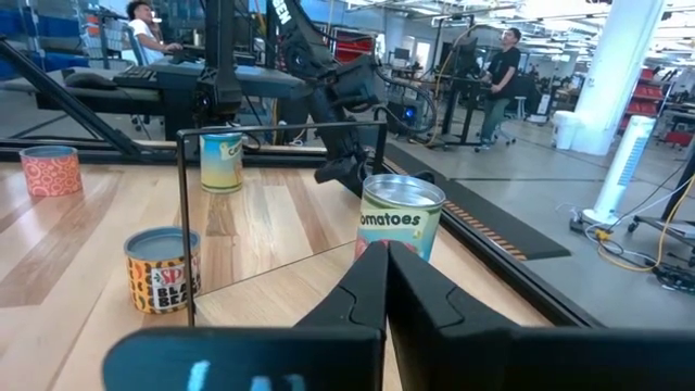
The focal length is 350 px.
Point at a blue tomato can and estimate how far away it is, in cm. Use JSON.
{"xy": [220, 146], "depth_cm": 54.0}
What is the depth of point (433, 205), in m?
0.264
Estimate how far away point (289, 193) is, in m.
0.623
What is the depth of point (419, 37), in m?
4.822
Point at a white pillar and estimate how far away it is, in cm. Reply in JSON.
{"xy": [628, 41], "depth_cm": 424.9}
